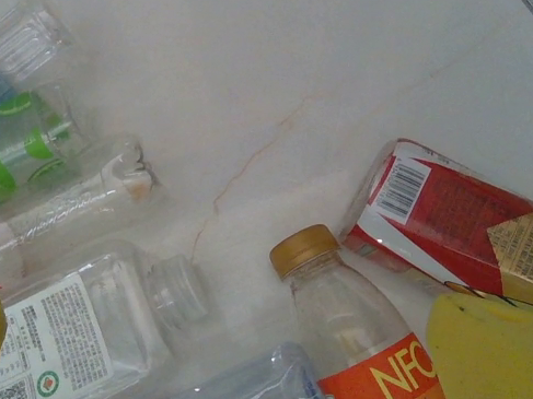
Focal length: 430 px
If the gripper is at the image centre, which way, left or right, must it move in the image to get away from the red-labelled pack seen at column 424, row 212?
left
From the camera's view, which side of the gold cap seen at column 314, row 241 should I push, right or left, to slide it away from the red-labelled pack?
right
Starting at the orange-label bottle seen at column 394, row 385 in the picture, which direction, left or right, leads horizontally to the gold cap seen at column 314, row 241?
left
